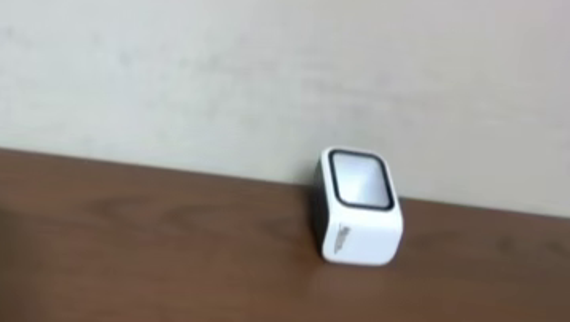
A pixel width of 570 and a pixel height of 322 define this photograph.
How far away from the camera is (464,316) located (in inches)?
22.12

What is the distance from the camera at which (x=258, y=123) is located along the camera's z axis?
65.9 cm

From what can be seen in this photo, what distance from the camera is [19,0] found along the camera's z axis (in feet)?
1.768

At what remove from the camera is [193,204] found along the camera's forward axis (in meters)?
0.607

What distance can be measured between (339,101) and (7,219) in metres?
0.409

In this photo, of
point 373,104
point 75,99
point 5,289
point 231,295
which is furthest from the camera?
point 373,104

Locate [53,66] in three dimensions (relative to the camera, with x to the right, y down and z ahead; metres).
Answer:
(-0.263, -0.107, 0.576)

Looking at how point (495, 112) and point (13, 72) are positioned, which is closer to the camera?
point (13, 72)

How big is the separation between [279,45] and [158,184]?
219mm

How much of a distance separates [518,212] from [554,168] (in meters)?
0.082

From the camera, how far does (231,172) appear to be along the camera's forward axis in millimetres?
686

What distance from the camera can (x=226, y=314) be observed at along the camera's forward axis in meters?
0.471

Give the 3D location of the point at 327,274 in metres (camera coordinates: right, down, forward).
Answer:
(0.045, 0.124, 0.559)

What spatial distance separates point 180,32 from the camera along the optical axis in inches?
23.08

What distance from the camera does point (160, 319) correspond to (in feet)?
1.457

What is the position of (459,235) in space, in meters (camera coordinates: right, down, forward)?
(0.232, 0.100, 0.707)

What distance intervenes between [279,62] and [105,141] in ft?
0.764

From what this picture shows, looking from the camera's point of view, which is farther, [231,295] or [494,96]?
[494,96]

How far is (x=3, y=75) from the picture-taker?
22.45 inches

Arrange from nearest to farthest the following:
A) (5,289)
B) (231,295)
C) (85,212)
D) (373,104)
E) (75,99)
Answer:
1. (5,289)
2. (231,295)
3. (85,212)
4. (75,99)
5. (373,104)

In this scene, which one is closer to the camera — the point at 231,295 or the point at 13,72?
the point at 231,295

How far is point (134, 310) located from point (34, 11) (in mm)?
337

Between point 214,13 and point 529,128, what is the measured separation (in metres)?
0.456
